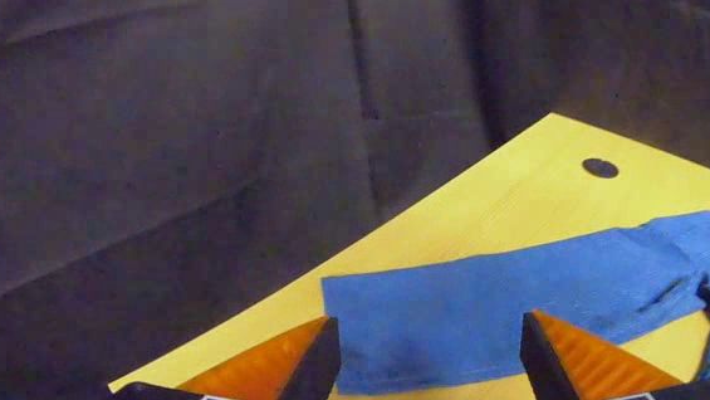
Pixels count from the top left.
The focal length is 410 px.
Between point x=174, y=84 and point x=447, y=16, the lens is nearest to point x=174, y=84.
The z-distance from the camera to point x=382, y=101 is seventy-one centimetres.
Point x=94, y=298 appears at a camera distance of fifty-nine centimetres.
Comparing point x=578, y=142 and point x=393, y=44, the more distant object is point x=393, y=44.
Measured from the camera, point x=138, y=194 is fifty-eight centimetres away.
